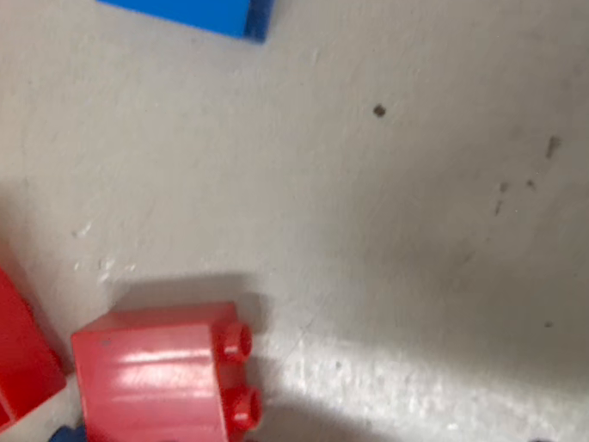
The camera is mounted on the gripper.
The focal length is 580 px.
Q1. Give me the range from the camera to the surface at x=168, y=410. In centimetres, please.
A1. Depth: 15.5 centimetres.

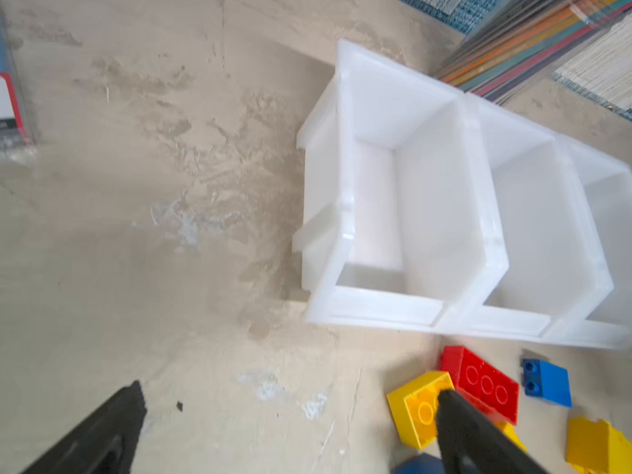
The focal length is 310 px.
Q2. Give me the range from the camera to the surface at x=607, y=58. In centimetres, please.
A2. Depth: 56.3 centimetres.

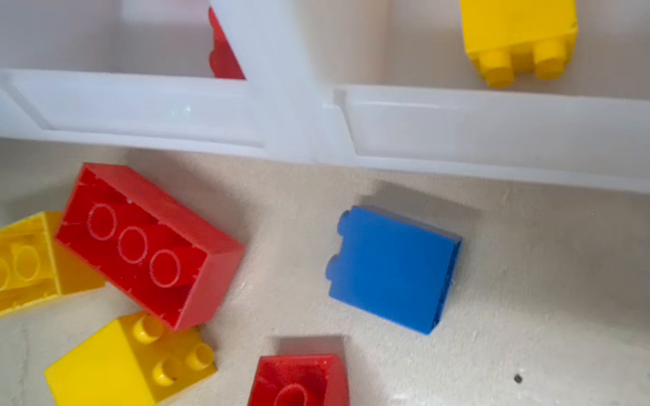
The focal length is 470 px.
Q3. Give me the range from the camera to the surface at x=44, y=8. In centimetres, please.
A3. Depth: 20.1 centimetres.

